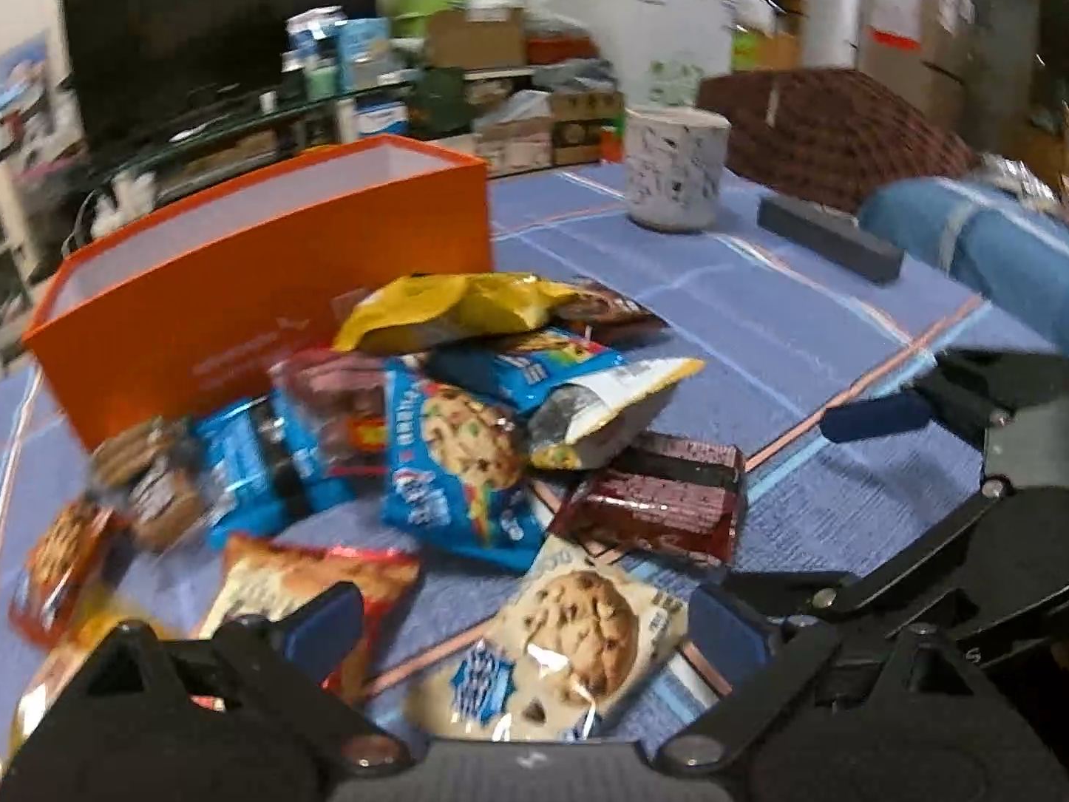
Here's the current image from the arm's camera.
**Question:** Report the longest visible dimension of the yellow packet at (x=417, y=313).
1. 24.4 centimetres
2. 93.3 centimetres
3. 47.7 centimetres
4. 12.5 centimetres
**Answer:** 4

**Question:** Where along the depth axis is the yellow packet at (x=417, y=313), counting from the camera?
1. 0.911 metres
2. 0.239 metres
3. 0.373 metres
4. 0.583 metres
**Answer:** 2

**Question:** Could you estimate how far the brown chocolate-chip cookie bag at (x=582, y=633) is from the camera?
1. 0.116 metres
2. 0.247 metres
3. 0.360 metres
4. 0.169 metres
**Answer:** 4

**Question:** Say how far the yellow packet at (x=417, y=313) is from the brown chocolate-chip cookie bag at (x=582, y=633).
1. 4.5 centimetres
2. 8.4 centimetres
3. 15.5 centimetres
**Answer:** 3

